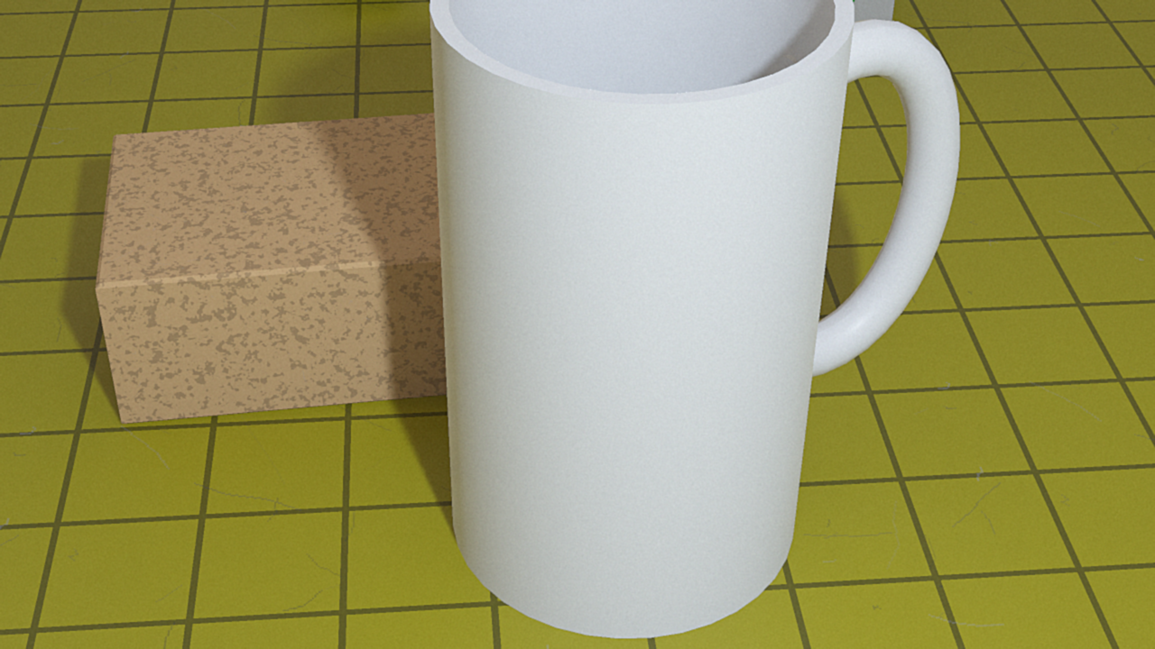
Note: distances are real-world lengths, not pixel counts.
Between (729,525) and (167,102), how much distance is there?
238 mm

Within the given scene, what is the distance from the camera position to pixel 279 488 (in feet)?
1.130

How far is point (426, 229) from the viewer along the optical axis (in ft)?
1.163

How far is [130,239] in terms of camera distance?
35.0 cm

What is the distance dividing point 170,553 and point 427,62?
0.203m

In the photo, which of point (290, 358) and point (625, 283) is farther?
point (290, 358)

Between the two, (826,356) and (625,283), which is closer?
(625,283)

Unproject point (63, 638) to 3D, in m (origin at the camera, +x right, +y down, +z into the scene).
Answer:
(-0.094, 0.057, 0.311)

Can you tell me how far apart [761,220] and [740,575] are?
0.079m

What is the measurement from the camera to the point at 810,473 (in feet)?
1.147

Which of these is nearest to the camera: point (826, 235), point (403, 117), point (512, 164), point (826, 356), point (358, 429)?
point (512, 164)

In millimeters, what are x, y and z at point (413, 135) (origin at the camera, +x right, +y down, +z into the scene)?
(-37, -43, 385)

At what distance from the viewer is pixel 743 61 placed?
306mm

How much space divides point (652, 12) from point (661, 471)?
84 millimetres

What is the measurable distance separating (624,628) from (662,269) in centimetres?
8.0

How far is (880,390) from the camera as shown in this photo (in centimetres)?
37.1

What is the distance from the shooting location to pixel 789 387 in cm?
29.4

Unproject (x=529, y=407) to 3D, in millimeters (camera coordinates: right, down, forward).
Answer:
(-8, 14, 286)

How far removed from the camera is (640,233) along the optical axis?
259 millimetres

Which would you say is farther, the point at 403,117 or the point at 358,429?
the point at 403,117

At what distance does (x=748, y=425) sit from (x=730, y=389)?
11mm

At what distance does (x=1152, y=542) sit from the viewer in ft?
1.097

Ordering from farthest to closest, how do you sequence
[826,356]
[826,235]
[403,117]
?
[403,117] → [826,356] → [826,235]
